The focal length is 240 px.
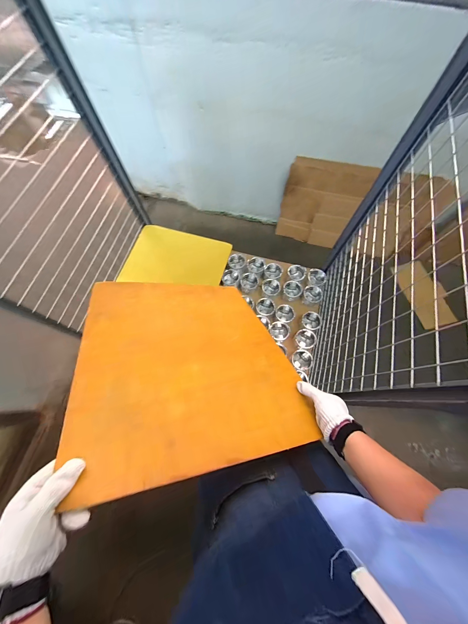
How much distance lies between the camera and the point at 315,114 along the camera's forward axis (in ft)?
3.452

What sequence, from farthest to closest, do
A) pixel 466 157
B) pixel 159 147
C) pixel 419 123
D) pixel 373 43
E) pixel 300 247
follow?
pixel 300 247
pixel 159 147
pixel 373 43
pixel 419 123
pixel 466 157

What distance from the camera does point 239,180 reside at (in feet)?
4.760

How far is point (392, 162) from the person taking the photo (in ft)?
2.286

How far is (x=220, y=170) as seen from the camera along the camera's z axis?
1413mm

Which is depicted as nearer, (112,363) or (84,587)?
(112,363)

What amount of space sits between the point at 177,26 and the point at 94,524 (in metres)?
2.041

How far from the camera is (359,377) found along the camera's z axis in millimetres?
619

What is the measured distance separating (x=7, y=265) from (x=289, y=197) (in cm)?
133.5

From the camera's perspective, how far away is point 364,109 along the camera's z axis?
3.035 feet

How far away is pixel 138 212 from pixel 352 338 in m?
1.138

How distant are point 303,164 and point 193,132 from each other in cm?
59.9

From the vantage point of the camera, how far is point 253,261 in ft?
4.072

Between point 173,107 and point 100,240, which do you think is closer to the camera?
point 100,240

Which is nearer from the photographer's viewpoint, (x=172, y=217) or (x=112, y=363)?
(x=112, y=363)

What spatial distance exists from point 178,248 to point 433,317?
130.3cm

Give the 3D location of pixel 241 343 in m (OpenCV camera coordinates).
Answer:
(0.021, 0.090, 0.677)

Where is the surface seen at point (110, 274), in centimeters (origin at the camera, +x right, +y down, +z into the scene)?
(-58.8, -17.8, 112.3)

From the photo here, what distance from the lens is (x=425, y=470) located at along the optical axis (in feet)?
3.766

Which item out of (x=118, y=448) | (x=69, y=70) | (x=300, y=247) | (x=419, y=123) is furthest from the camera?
(x=300, y=247)

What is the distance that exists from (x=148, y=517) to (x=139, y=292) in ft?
3.551

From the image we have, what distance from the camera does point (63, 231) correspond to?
83.5 cm

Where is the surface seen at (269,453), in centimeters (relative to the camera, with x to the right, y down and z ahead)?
(6.5, 25.8, 42.9)
